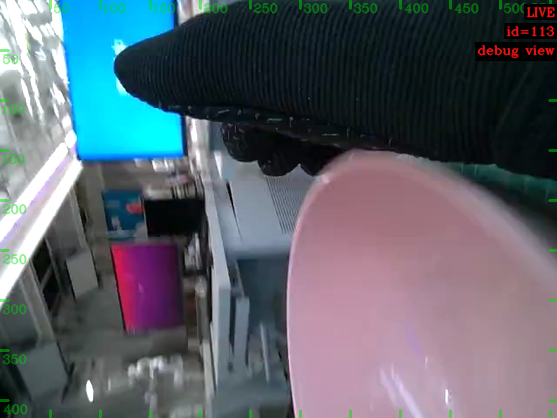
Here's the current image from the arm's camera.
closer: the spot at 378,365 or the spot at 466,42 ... spot at 466,42
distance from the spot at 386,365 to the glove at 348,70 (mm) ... 153
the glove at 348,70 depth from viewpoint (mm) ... 52
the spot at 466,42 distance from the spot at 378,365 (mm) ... 158
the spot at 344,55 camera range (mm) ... 51
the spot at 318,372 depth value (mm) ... 173
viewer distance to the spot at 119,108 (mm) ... 649
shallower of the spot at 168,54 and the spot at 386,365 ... spot at 168,54
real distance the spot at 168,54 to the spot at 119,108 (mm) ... 663
